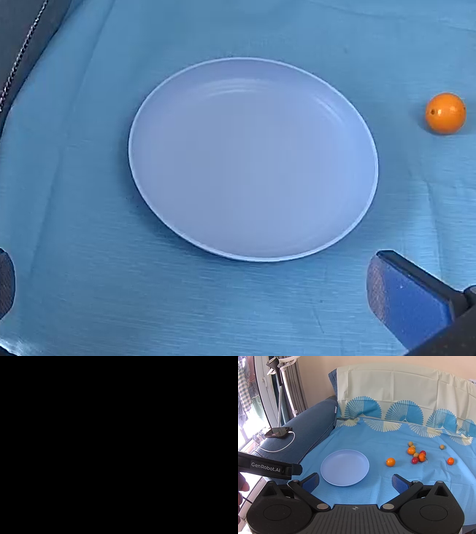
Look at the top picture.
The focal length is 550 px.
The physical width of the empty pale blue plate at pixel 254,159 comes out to 0.193 m.
